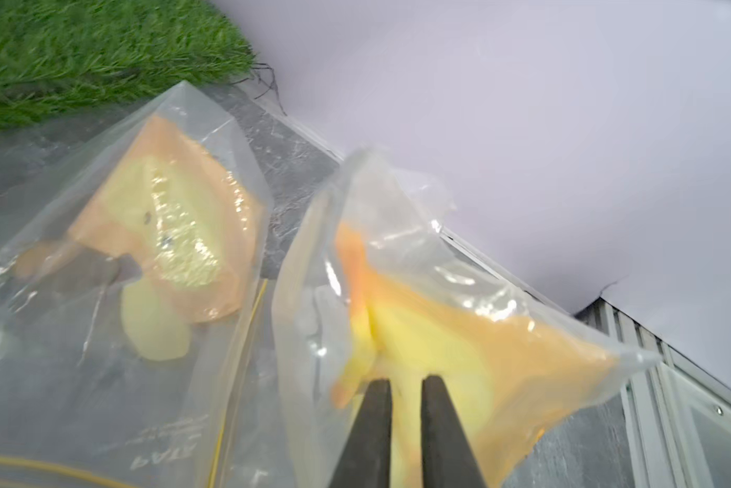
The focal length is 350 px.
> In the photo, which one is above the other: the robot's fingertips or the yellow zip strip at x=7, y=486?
The robot's fingertips.
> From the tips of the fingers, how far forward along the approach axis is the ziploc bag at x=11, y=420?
1.1 inches.
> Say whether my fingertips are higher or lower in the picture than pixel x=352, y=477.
Higher.
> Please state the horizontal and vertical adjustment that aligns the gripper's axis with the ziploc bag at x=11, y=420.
Left by 6.2 inches, then down by 2.0 inches.
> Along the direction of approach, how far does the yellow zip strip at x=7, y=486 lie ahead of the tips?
0.4 inches.
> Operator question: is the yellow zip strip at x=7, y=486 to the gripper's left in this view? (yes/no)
Yes.
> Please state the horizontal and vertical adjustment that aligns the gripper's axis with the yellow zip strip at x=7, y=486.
Left by 5.8 inches, then down by 2.5 inches.
